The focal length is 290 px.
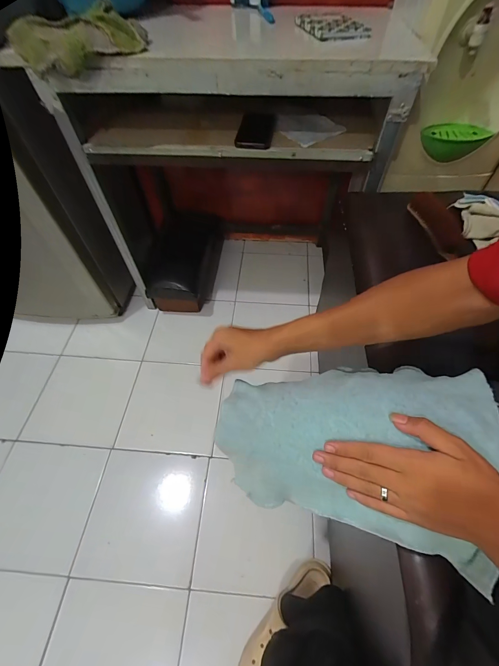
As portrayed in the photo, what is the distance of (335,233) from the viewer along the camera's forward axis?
1.308 metres

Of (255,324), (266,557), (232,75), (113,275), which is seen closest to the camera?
(232,75)

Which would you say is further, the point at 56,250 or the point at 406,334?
the point at 56,250

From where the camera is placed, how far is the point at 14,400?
3.304 ft

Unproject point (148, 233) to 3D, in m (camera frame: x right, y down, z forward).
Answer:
(-0.471, -0.464, 1.385)

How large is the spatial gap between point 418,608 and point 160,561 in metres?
0.682

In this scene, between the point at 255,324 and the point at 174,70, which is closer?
the point at 174,70

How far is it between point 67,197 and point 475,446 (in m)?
0.978

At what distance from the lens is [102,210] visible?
831 mm

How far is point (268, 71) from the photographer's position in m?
0.533

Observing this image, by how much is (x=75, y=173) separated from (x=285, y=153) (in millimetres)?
519

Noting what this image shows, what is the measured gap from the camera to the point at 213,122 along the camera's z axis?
756mm

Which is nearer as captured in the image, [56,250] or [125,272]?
[56,250]

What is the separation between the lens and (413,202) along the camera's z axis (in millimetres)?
578

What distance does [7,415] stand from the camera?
3.209 feet

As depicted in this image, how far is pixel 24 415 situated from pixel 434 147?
1.441 metres

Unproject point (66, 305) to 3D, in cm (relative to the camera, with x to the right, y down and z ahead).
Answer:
(-67.9, -9.8, 110.3)

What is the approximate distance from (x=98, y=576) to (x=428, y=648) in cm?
77.6

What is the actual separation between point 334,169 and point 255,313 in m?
0.622

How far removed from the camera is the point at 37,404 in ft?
3.294

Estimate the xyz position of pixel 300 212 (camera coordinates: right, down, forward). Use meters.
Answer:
(0.215, -0.504, 1.229)

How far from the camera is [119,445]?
2.942 feet

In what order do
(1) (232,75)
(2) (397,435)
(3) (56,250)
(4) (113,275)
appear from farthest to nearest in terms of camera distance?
1. (4) (113,275)
2. (3) (56,250)
3. (1) (232,75)
4. (2) (397,435)
